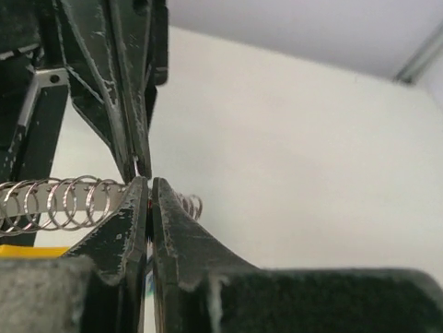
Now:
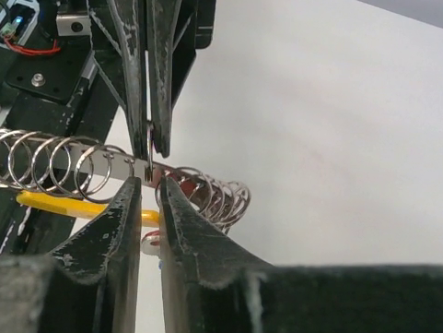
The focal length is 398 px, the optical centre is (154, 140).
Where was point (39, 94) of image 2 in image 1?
out of view
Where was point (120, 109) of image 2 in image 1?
[59, 150]
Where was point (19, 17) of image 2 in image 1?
out of view
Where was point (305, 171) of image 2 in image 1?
[225, 181]
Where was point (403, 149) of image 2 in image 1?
[298, 155]
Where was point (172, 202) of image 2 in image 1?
on the gripper
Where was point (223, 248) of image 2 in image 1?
on the gripper
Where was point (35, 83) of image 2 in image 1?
out of view
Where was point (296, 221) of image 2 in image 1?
[225, 223]
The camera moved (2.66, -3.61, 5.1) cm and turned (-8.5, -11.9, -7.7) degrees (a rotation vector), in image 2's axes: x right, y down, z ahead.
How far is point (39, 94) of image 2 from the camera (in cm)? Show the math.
Match in image 1: out of view, so can't triangulate
Estimated depth ≈ 41.0 cm
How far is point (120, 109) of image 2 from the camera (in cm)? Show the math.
Match in image 1: (59, 150)
Lens distortion: small
Without the rotation = (59, 150) rotated by (8.5, 11.9, 7.7) degrees = (146, 84)
Parallax in x = 146 − 120 = 26 px
Pixels from centre = 146 − 154 = -8 px
Depth = (focal length × move right − pixels from centre × move ahead) / parallax = (398 × 2.66 − (-8) × 5.1) / 26 = (1058.68 − (-40.8)) / 26 = 1099.48 / 26 = 42.3 cm
